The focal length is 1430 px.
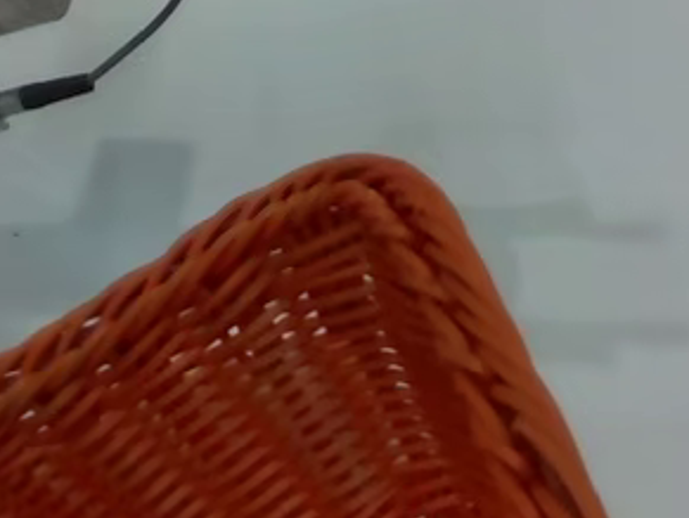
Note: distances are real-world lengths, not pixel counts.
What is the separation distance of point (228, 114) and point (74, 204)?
90 millimetres

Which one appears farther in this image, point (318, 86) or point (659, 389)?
point (318, 86)

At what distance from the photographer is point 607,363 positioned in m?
0.49

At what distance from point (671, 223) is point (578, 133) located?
0.07 meters

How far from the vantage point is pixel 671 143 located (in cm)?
60.7

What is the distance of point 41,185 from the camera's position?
58.8 cm

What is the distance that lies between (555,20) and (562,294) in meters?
0.22

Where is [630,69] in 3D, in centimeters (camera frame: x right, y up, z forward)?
(13.1, 8.7, 65.9)

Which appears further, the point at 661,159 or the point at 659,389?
the point at 661,159

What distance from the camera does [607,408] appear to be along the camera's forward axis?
1.550ft

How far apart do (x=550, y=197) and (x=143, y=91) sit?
0.20 metres

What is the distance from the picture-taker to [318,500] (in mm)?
407

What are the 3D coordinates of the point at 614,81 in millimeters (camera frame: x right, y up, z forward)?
(121, 80, 649)

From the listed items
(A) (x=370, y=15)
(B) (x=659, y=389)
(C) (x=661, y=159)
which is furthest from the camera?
(A) (x=370, y=15)

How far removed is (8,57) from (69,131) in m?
0.08

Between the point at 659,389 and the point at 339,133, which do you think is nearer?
the point at 659,389

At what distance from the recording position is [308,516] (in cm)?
40.7

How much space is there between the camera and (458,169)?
1.942ft

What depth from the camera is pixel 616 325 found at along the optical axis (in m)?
0.51

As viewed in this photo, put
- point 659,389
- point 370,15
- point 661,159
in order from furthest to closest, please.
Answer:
point 370,15 → point 661,159 → point 659,389

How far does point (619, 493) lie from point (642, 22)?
1.057ft

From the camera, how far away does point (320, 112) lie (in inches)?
24.88

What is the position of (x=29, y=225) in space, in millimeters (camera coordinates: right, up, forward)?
(-124, 13, 564)
